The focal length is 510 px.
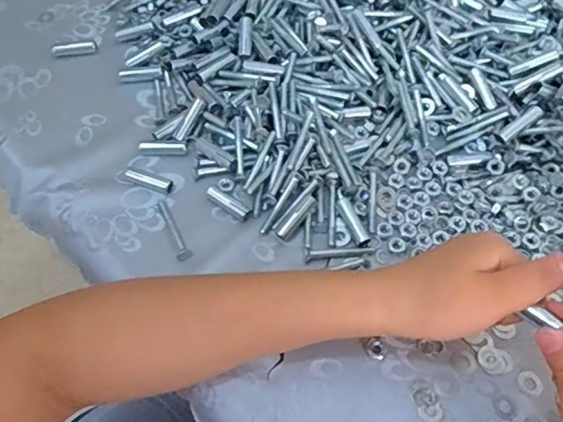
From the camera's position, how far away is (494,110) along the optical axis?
1.443ft

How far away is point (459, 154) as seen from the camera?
438 mm

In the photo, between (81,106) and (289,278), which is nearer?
(289,278)

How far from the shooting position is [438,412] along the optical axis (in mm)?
337

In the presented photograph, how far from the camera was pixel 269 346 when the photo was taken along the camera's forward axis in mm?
308

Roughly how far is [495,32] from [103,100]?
0.367 meters

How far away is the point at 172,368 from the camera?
30.9cm

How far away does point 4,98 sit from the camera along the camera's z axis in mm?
458

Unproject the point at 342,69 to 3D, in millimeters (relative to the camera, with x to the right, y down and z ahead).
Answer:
(55, -128, 462)

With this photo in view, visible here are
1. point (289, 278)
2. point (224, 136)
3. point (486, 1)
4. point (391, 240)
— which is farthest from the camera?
point (486, 1)

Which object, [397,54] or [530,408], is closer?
[530,408]

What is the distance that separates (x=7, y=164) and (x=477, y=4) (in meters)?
0.464

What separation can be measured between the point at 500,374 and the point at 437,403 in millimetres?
50

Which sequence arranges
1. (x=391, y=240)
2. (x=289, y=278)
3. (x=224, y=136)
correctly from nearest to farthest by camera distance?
1. (x=289, y=278)
2. (x=391, y=240)
3. (x=224, y=136)

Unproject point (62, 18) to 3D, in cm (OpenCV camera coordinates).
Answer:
(-22.3, -19.6, 51.7)

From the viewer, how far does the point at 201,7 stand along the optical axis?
49.9 cm

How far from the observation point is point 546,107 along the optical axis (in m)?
0.437

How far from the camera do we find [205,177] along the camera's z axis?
421mm

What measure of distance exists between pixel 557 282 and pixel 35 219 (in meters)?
0.381

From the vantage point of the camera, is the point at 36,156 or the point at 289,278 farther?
the point at 36,156

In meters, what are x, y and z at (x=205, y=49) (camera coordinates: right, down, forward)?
(-0.071, -0.150, 0.474)

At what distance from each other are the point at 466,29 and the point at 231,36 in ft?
0.718

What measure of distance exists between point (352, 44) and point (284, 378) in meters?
0.303
